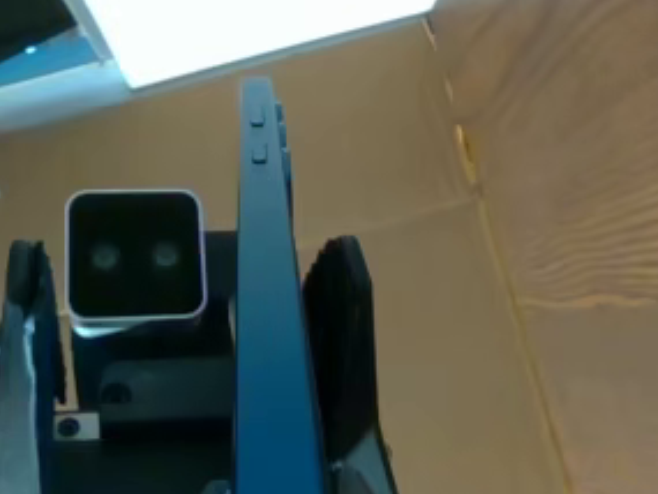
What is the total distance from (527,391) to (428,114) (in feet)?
1.069

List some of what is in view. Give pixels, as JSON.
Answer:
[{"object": "thin phone", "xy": [266, 310]}]

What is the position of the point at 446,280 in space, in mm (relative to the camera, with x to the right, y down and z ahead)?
(128, 37, 846)

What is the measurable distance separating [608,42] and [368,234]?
37.0 cm

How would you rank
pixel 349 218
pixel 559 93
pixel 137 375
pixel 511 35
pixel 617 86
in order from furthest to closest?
pixel 349 218 → pixel 511 35 → pixel 559 93 → pixel 617 86 → pixel 137 375

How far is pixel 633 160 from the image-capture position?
534 mm

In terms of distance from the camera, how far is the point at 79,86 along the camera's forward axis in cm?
81.7

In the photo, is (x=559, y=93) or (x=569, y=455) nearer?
(x=559, y=93)

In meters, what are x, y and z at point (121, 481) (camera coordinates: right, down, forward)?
(-0.051, 0.058, 0.179)

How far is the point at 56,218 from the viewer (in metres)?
0.806

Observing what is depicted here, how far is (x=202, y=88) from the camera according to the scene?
0.830 metres

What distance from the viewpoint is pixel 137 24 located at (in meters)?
0.705

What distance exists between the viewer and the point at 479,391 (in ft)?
2.746

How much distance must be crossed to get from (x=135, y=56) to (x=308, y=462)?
759mm

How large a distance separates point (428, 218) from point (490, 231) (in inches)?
2.78

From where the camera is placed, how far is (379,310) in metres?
0.835

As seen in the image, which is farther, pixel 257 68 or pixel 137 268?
pixel 257 68

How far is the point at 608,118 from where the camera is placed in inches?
21.67
